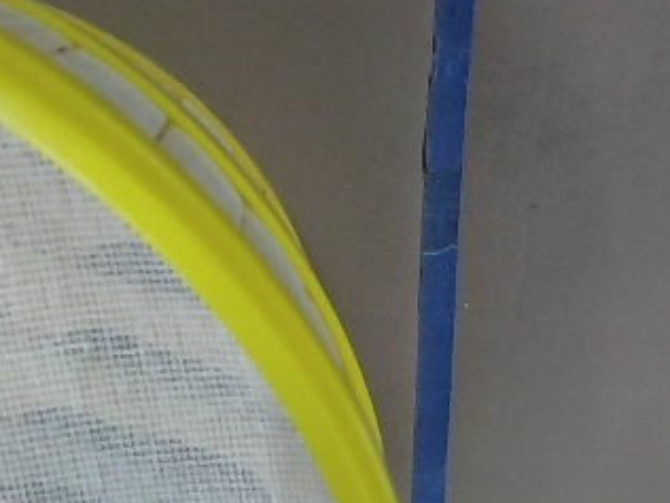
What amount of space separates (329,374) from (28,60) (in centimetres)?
5.3

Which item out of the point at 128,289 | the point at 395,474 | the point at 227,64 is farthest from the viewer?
the point at 395,474

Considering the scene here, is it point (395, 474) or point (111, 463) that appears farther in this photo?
point (395, 474)

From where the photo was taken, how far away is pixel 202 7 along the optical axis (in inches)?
9.76

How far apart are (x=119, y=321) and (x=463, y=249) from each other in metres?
0.134

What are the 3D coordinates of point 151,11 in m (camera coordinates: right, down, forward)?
(-0.045, -0.059, 0.247)

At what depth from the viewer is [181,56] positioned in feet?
0.820

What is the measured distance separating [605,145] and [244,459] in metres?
0.152

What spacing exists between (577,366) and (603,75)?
8.0cm

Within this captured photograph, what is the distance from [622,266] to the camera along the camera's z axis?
272 millimetres

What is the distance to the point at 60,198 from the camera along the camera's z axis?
14.7 centimetres

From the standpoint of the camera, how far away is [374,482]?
5.10 inches

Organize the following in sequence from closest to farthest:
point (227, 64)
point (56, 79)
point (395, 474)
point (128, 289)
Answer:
point (56, 79) → point (128, 289) → point (227, 64) → point (395, 474)

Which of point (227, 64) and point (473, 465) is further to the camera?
point (473, 465)

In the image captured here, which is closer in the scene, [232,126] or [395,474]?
[232,126]

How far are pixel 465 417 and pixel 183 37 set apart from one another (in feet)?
0.421

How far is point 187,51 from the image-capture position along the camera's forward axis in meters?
0.250

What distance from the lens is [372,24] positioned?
252 millimetres

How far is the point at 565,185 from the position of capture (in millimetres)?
266

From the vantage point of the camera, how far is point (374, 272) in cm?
26.7

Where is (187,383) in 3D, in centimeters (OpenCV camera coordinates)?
(-2.3, 2.1, 15.3)

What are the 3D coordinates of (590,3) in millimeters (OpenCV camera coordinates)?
(65, -63, 256)
